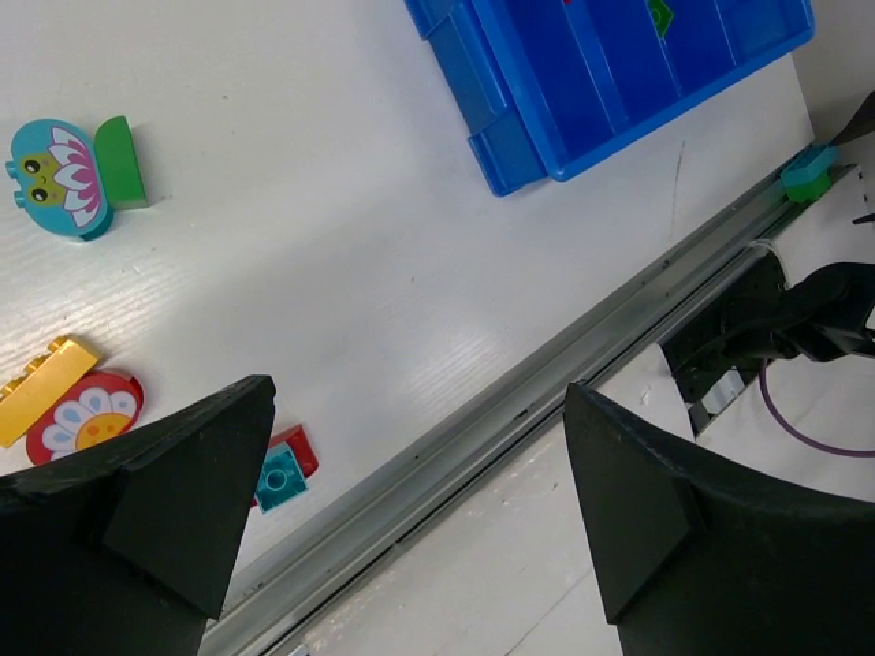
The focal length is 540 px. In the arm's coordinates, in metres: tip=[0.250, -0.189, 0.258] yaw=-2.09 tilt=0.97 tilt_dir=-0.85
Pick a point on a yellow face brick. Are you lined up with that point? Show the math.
Yellow face brick: pixel (29, 397)
Where the gripper would land if it went straight down: (273, 359)
Error right in the picture: about -0.133 m
Error up in the picture: about -0.019 m
Picture right, in the arm's axes = (cos(yaw), sin(yaw)) = (cos(-2.09), sin(-2.09)) = (-0.496, -0.868)
Picture up, in the arm's axes = (-sin(yaw), cos(yaw)) = (0.868, -0.496)
Move = error right * picture right + error up * picture up = -0.133 * (-0.496, -0.868) + (-0.019) * (0.868, -0.496) = (0.049, 0.125) m
New position = tip + move = (0.250, -0.189) + (0.049, 0.125) = (0.299, -0.064) m
Distance to move = sqrt(0.049^2 + 0.125^2) = 0.134 m
Lined up (within 0.02 m)? 0.134 >= 0.02, so no
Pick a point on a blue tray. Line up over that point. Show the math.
Blue tray: pixel (557, 81)
Where the gripper would land if it went straight down: (273, 359)
Error right in the picture: about 0.213 m
Error up in the picture: about 0.226 m
Picture right, in the arm's axes = (cos(yaw), sin(yaw)) = (cos(-2.09), sin(-2.09)) = (-0.496, -0.868)
Picture up, in the arm's axes = (-sin(yaw), cos(yaw)) = (0.868, -0.496)
Move = error right * picture right + error up * picture up = 0.213 * (-0.496, -0.868) + 0.226 * (0.868, -0.496) = (0.091, -0.297) m
New position = tip + move = (0.250, -0.189) + (0.091, -0.297) = (0.341, -0.486) m
Distance to move = sqrt(0.091^2 + (-0.297)^2) = 0.311 m
Lined up already (within 0.02 m)? 0.311 >= 0.02, so no
